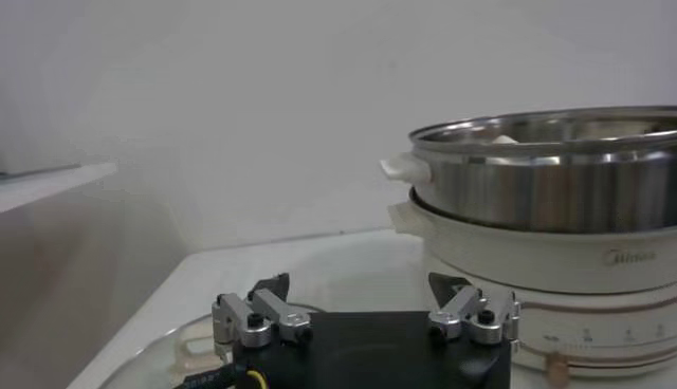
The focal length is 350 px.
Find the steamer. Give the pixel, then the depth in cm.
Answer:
(550,202), 26.7 cm

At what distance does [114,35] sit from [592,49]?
879 millimetres

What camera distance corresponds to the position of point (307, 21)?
24.26 inches

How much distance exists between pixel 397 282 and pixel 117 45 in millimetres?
633

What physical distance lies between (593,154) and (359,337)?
0.715ft

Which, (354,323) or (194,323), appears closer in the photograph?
(354,323)

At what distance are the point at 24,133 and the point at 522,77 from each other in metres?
0.95

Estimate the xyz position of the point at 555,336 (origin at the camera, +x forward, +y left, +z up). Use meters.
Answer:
(0.297, -0.185, -0.120)

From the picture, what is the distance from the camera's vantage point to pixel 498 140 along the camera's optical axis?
1.464ft

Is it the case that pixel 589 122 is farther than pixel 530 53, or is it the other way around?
pixel 530 53

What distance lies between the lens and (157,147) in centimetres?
66.6

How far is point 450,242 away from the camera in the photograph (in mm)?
344

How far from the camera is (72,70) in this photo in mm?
624

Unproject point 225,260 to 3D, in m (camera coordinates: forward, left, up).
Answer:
(0.660, 0.221, -0.119)

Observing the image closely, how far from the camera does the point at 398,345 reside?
5.78 inches

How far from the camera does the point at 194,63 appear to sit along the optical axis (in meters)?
0.63

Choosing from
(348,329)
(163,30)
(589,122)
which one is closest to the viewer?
(348,329)

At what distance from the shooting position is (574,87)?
0.67 metres
